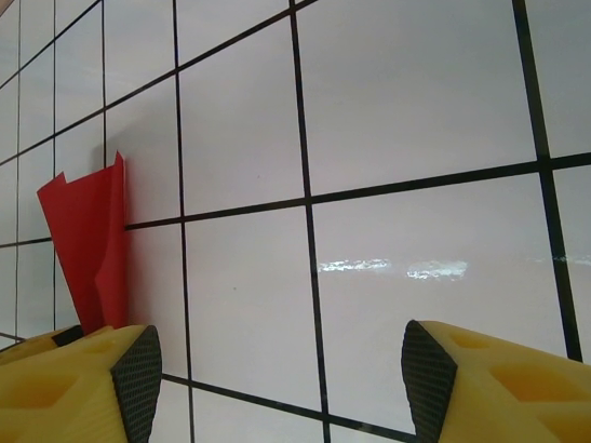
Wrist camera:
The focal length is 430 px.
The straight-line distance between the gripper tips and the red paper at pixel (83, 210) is 278 mm.
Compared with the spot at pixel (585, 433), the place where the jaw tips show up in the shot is higher.
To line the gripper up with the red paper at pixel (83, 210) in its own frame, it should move 148 mm to the left and 89 mm down.
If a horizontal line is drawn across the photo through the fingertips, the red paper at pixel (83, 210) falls above it.
